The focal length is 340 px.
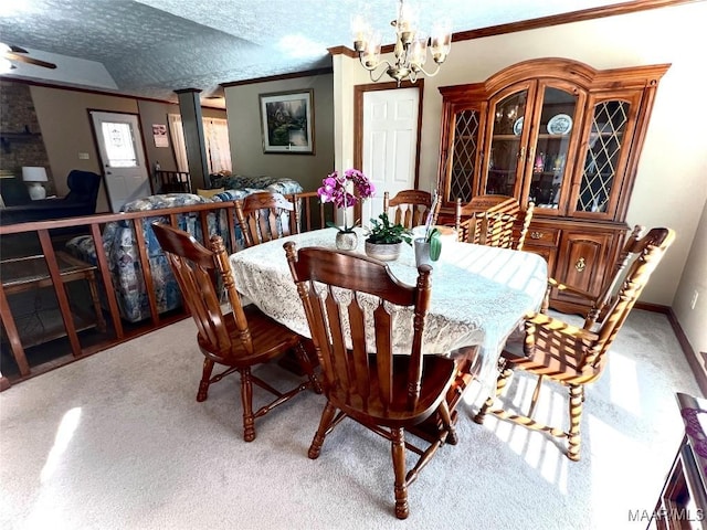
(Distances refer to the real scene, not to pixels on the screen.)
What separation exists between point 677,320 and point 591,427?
1653 millimetres

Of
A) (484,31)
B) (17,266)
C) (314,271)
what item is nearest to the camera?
(314,271)

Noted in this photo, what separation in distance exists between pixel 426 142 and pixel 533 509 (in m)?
3.21

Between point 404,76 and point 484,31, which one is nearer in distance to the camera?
point 404,76

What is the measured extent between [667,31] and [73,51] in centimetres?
667

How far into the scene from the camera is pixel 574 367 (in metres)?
1.41

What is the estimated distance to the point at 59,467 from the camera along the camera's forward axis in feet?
4.72

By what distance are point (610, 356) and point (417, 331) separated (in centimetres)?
207

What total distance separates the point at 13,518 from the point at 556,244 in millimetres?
3411

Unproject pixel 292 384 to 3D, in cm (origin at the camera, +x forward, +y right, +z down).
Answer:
(198, -36, 70)

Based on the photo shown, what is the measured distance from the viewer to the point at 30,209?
4.75 meters

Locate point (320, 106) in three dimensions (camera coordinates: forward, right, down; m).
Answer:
(4.85, -0.47, -2.28)

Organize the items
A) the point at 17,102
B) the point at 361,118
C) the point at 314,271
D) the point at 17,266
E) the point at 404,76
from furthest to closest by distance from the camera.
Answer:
the point at 17,102
the point at 361,118
the point at 17,266
the point at 404,76
the point at 314,271

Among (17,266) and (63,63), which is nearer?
(17,266)

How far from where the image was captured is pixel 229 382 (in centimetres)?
199

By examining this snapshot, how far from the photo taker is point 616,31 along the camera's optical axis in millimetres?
2600

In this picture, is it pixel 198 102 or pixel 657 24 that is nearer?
pixel 657 24

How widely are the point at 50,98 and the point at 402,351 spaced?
8230 millimetres

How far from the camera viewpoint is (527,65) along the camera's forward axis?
102 inches

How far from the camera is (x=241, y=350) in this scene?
1.52 m

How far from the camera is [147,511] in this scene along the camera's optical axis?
127 centimetres

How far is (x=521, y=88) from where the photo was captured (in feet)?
8.75

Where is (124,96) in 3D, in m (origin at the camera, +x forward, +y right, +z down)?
(7.05, -4.79, -3.52)
